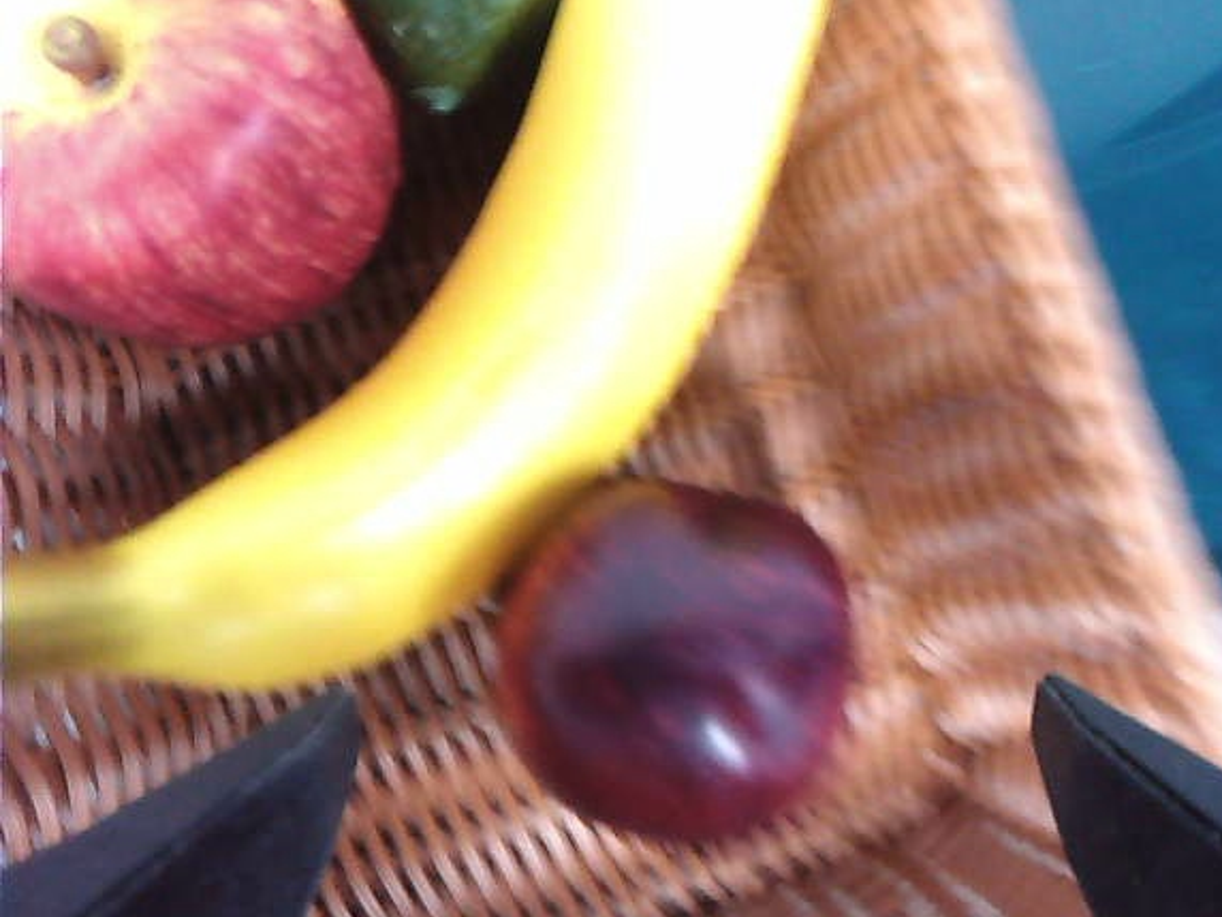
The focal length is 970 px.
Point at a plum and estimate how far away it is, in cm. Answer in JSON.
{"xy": [674, 659], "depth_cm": 13.7}
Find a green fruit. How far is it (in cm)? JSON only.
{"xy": [439, 16], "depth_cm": 16.1}
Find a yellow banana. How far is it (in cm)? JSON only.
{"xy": [490, 366], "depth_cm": 15.5}
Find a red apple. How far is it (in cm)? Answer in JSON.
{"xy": [195, 157], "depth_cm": 13.2}
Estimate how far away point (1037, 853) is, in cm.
17.9
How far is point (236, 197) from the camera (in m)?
0.135
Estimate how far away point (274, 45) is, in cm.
13.4
